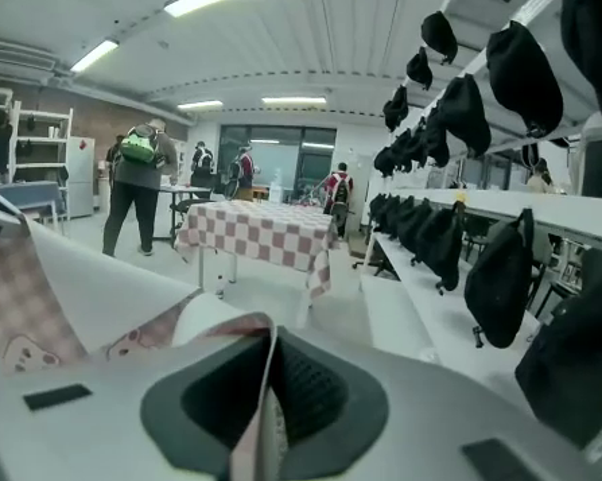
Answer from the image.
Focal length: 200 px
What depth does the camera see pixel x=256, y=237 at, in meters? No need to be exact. I'd estimate 1.02 m.
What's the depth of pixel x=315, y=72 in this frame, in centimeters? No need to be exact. The camera is 258 cm from pixel x=315, y=72.
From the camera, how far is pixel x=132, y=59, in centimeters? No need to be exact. Pixel x=132, y=59 sits about 179 cm away.
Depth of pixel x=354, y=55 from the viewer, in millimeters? I'd say 2047 mm.
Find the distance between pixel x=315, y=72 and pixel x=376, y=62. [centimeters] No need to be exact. Estimated: 95 cm.
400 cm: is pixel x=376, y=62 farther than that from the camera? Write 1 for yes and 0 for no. 0
